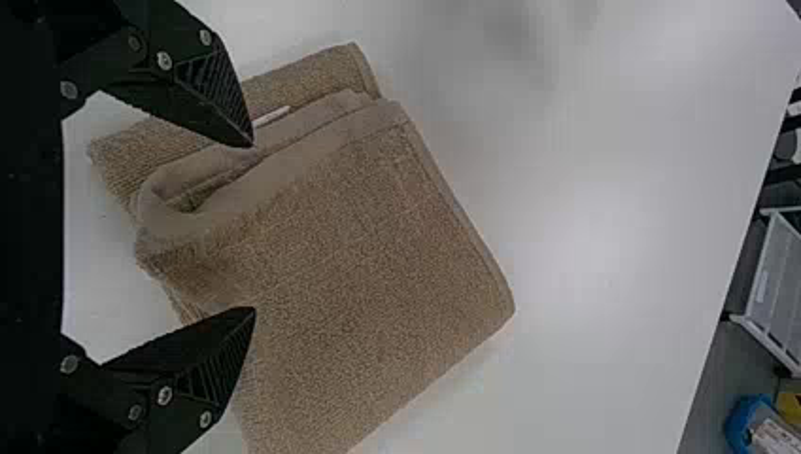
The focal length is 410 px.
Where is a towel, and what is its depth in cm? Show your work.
Pixel: (350, 254)
Opposite edges: (182, 319), (438, 169)
Apparent span = sqrt((438 - 182)^2 + (319 - 169)^2) = 297 px
Physical span ≈ 17.7 cm
Distance = focal length * physical span / apparent span = 410 * 17.7 / 297 = 24.4 cm
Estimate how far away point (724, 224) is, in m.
0.423
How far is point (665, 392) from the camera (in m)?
0.356
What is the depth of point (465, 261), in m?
0.267
